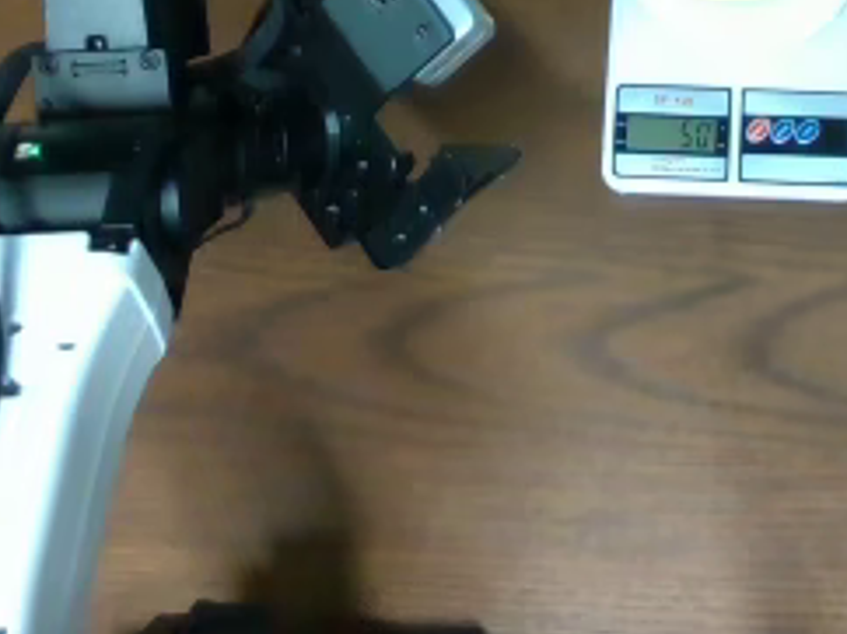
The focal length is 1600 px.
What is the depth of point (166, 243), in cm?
55.7
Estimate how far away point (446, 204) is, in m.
0.696
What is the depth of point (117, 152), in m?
0.547
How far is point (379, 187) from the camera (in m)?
0.681
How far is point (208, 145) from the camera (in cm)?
59.2
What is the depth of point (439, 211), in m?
0.699
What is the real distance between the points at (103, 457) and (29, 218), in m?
0.083
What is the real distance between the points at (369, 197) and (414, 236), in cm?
3.0
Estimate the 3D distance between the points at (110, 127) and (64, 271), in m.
0.062
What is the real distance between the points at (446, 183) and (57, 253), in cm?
20.5
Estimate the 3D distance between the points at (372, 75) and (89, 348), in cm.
22.9
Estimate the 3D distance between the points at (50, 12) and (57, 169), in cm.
7.6
